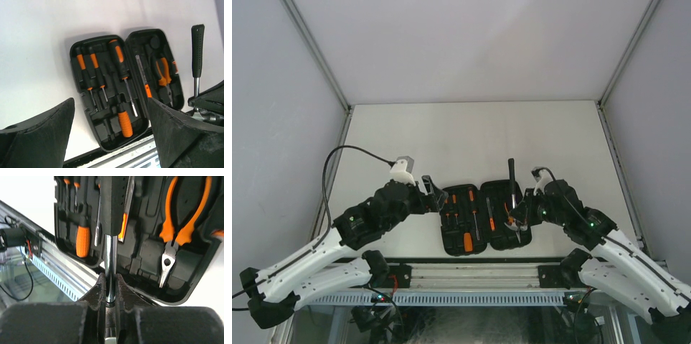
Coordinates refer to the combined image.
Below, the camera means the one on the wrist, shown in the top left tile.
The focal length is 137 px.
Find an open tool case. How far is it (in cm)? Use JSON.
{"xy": [105, 134], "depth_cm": 30.3}
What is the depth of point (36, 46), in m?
0.280
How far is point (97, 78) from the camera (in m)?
0.307
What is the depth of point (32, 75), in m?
0.273
